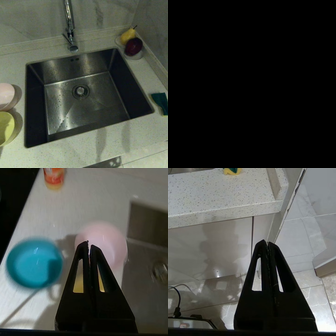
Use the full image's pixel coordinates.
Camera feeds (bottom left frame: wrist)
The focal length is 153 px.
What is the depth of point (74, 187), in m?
0.409
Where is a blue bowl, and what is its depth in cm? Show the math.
Pixel: (33, 261)
Opposite edges: (34, 238), (34, 288)
Size in pixels = 288 - 238 = 50 px
Physical size ≈ 10.3 cm
Distance from the camera = focal length × physical size / size in pixels = 153 × 10.3 / 50 = 31.5 cm
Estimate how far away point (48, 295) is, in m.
0.307
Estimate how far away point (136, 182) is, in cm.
46.3
